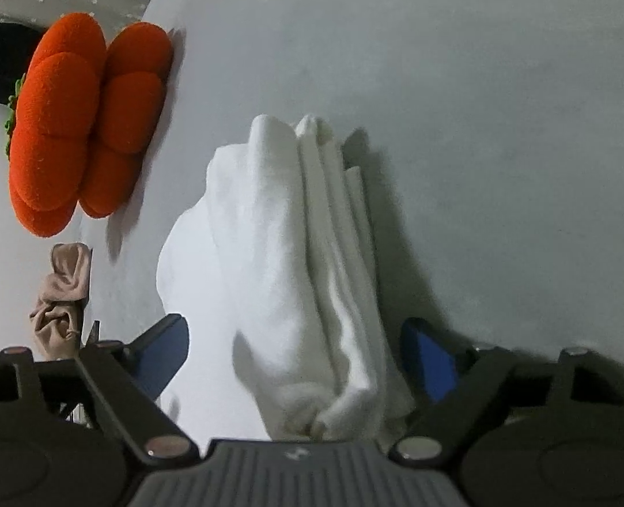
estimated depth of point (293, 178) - 6 inches
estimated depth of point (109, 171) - 24 inches
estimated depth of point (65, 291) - 36 inches
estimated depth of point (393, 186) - 7 inches
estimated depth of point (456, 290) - 6 inches
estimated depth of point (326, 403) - 5 inches
